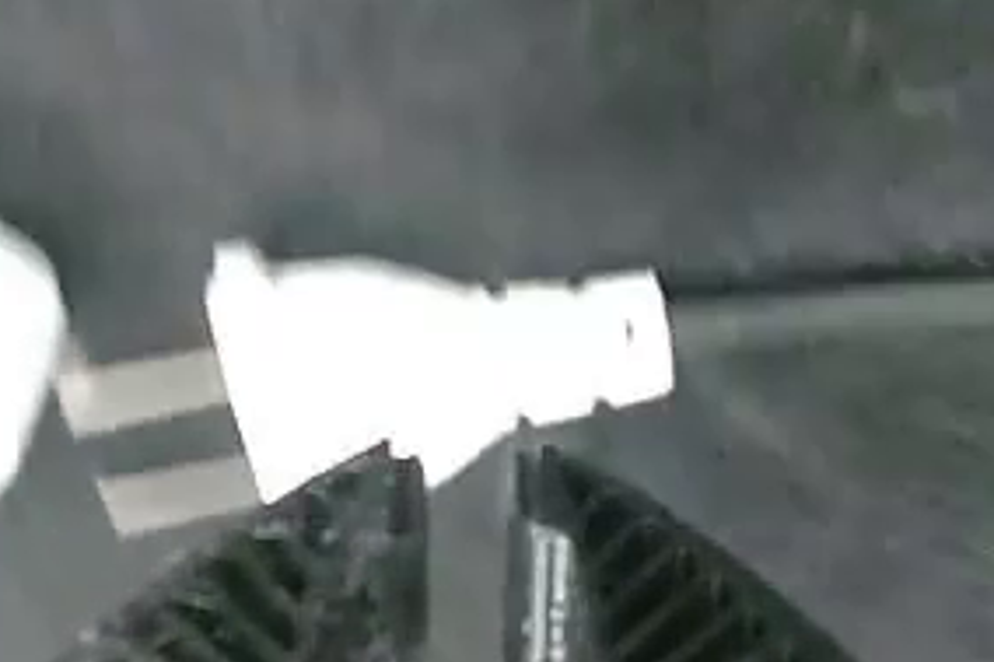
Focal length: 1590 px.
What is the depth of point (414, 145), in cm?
13.7
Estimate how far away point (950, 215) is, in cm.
14.3
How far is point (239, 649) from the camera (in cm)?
10.6
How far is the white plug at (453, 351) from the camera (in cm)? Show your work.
Physical span ≈ 4.2 cm
Edge pixels: (224, 375), (666, 330)
Span in the image = √((666 − 224)² + (375 − 330)²) = 444 px
Depth = focal length × physical span ÷ span in the image = 1590 × 4.2 ÷ 444 = 15.0 cm
